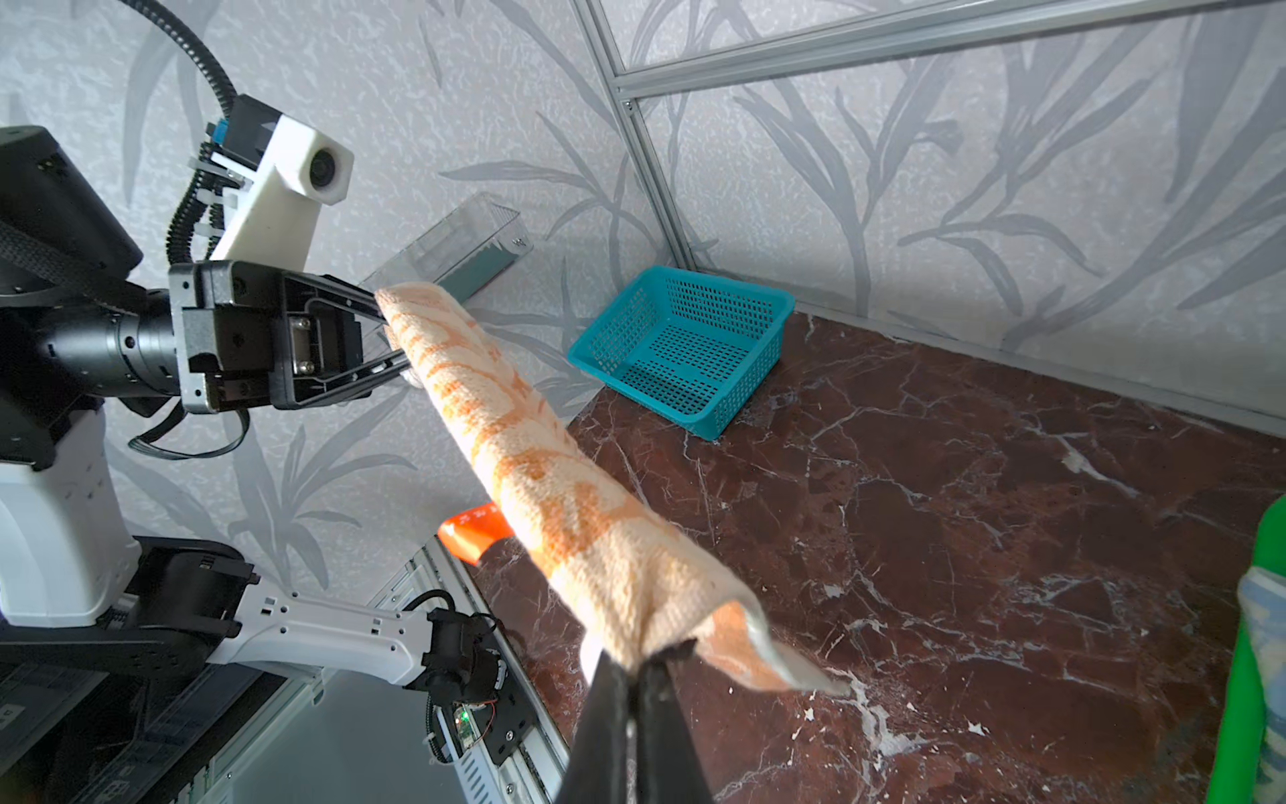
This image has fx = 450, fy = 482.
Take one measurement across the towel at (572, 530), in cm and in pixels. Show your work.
True size ≈ 2.9 cm
Opposite edges: (537, 567), (618, 483)
Size in pixels = √((618 - 537)² + (567 - 483)²) = 117 px
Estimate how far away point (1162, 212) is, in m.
0.428
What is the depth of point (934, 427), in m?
0.588
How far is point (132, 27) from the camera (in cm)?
47.1
